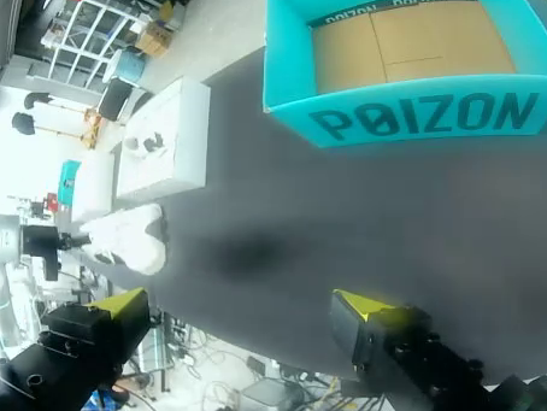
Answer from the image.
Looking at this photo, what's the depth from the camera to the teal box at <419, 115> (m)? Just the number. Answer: 0.262
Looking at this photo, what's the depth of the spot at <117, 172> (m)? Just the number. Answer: 1.037
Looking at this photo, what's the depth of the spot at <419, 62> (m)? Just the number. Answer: 0.325
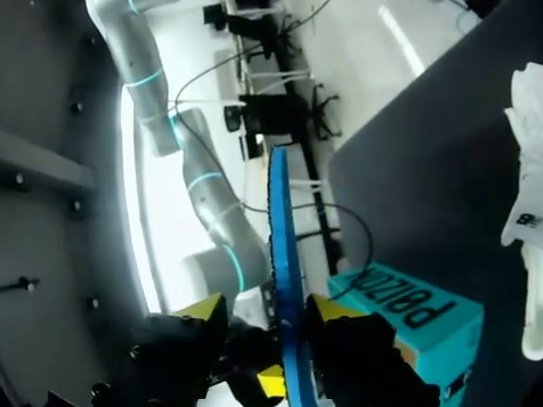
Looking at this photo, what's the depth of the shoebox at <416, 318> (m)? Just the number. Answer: 0.309
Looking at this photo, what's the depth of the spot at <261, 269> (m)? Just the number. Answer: 0.418
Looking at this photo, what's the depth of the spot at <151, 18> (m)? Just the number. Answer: 3.104
